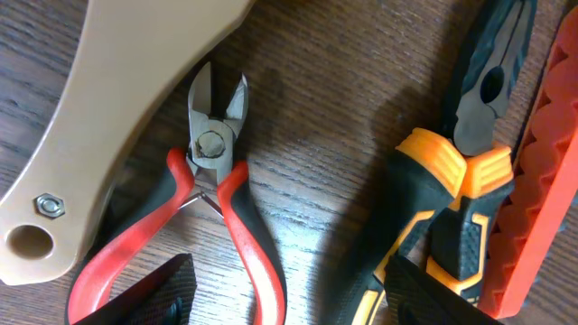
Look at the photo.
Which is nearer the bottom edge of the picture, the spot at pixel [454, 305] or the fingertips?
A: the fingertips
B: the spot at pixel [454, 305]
B
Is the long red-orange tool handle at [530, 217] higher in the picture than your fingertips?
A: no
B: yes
B
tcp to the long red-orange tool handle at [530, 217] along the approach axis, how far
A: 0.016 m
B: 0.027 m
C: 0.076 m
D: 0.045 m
A
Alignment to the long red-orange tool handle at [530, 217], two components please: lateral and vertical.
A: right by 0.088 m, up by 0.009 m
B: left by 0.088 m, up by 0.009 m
A
